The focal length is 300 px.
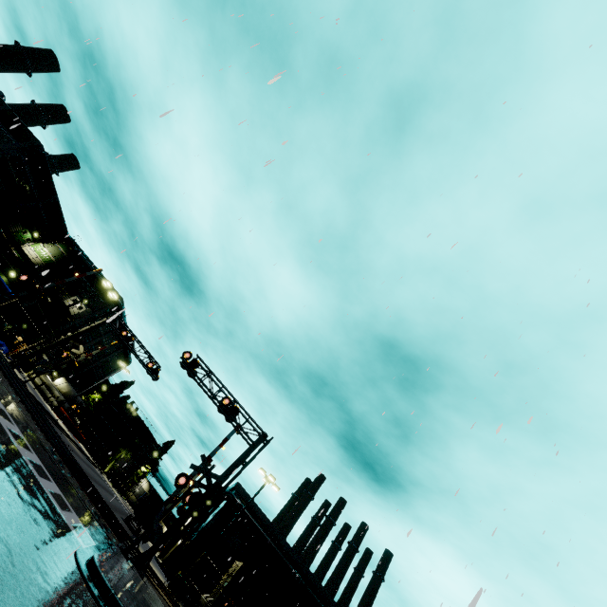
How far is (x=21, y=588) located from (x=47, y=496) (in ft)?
22.0

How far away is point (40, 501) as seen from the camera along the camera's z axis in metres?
8.52

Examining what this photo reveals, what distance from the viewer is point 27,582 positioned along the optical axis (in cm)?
481

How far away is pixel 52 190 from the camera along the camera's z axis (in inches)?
1774

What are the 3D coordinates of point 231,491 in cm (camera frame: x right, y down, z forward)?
(-936, 2462, 3969)

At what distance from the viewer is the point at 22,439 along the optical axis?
11875 millimetres

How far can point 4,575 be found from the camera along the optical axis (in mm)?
4355

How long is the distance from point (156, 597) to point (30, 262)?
157 feet

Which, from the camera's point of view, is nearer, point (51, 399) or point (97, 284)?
point (51, 399)

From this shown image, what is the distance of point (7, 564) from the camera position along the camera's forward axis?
462 cm

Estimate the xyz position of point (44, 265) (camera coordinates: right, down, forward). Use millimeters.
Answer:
(-37633, -5573, 44031)

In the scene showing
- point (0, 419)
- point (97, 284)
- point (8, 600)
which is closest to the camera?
point (8, 600)

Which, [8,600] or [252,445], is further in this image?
[252,445]

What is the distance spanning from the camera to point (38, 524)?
7.08 meters

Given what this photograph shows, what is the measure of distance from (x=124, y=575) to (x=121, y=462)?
78498mm

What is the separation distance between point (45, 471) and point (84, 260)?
46.6 metres

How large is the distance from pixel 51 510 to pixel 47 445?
1034cm

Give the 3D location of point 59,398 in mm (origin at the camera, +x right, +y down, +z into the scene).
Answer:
(-37519, 14643, 46625)

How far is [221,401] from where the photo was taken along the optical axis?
19766mm

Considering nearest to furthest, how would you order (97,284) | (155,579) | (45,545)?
1. (45,545)
2. (155,579)
3. (97,284)

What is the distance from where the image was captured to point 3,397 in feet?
46.7

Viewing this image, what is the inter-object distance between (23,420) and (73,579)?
12203 mm

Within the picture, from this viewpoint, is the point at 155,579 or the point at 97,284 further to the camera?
the point at 97,284
